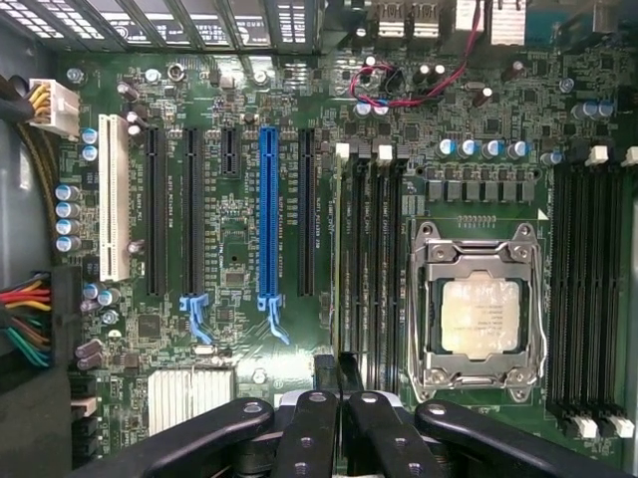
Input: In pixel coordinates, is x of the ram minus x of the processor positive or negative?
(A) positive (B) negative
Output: (B)
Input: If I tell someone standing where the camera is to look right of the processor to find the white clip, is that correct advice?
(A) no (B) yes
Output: (A)
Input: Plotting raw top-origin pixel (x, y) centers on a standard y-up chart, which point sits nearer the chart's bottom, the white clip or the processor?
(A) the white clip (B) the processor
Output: (A)
